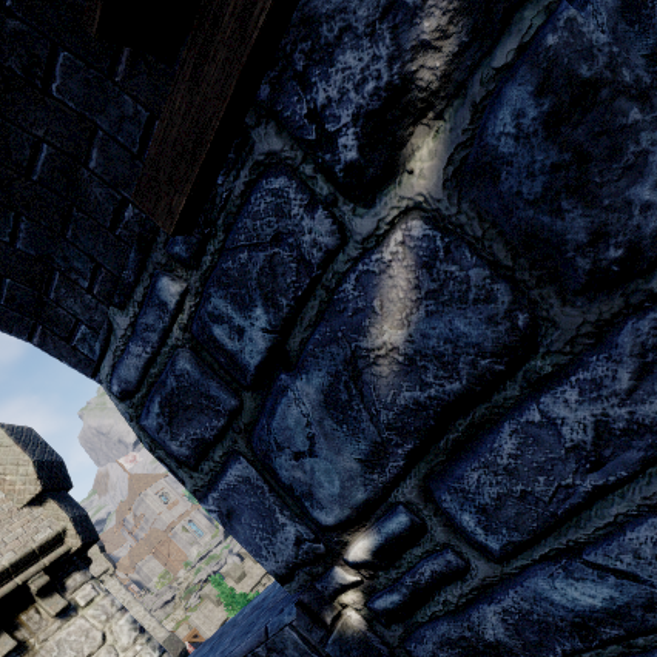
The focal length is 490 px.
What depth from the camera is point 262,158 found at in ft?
5.45

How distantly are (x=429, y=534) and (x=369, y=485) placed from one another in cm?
29

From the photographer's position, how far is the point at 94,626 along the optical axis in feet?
33.2

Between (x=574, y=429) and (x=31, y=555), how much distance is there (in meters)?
11.8

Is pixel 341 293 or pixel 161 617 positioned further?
pixel 161 617

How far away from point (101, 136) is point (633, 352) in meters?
1.88

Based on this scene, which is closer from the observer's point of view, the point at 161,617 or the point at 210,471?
the point at 210,471

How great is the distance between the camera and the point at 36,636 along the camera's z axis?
378 inches

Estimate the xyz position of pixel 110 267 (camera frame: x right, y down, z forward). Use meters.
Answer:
(-0.88, -0.24, 2.16)

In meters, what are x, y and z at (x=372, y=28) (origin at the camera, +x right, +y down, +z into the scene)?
(0.13, -0.79, 1.38)

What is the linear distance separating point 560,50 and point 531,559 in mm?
1512

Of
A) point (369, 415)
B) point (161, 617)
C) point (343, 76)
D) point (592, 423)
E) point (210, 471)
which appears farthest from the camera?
point (161, 617)

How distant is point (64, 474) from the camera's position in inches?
469

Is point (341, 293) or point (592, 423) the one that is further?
point (341, 293)

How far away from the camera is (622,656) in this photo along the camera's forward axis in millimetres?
1501

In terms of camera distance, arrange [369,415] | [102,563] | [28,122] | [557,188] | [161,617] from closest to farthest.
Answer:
1. [557,188]
2. [369,415]
3. [28,122]
4. [102,563]
5. [161,617]

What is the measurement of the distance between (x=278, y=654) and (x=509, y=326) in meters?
1.83

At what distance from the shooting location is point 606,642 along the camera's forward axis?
1.52 m

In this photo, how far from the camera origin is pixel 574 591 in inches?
60.0

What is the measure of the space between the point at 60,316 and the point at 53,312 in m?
0.04

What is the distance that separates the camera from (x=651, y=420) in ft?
4.16

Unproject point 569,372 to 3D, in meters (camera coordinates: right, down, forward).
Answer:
(0.70, 0.13, 1.35)

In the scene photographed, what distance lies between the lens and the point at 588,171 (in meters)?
1.20
